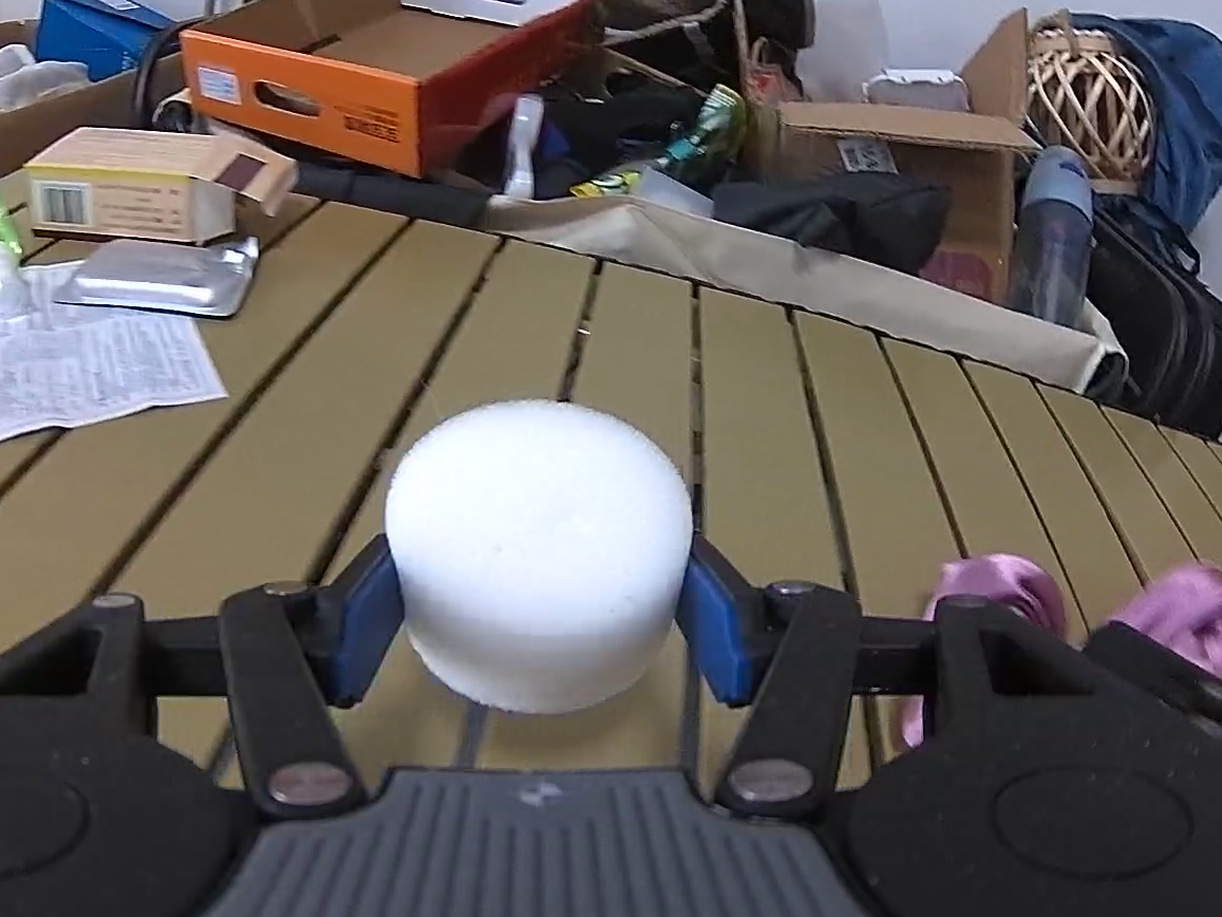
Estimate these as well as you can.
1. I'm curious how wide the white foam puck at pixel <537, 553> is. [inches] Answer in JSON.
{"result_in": 2.0}
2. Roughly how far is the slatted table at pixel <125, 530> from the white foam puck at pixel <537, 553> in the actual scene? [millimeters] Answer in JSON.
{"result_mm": 176}
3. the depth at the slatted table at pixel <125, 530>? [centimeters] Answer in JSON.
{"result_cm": 23.1}
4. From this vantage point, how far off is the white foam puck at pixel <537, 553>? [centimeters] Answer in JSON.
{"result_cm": 12.4}
